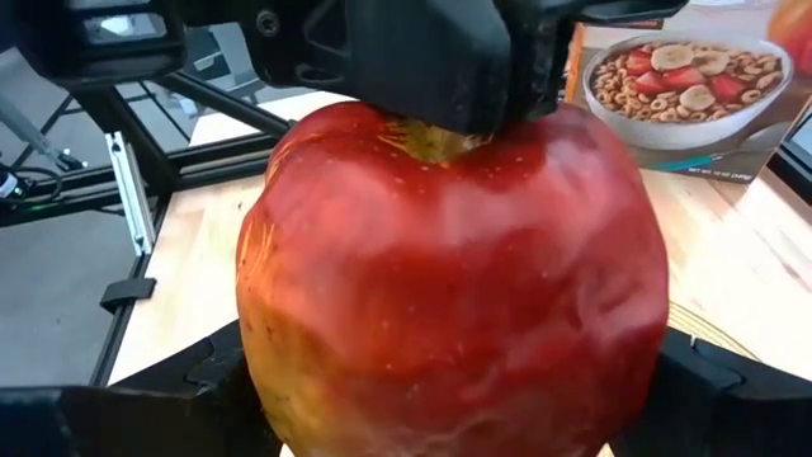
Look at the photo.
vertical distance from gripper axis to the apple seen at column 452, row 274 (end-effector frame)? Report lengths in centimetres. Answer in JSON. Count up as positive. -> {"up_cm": 2.9}
